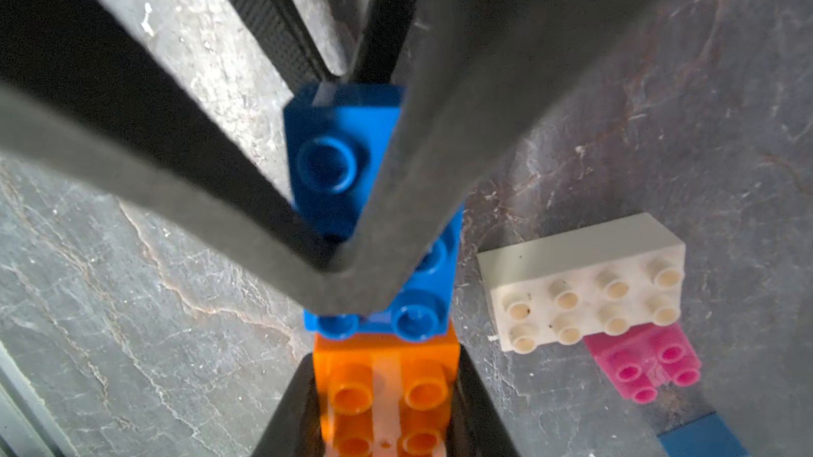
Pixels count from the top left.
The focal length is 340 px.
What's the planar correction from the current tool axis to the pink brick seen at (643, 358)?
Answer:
103 mm to the right; 27 mm down
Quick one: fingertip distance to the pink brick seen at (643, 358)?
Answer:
110 mm
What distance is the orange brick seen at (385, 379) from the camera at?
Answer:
83 mm
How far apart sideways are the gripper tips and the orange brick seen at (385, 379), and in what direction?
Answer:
2 mm to the right
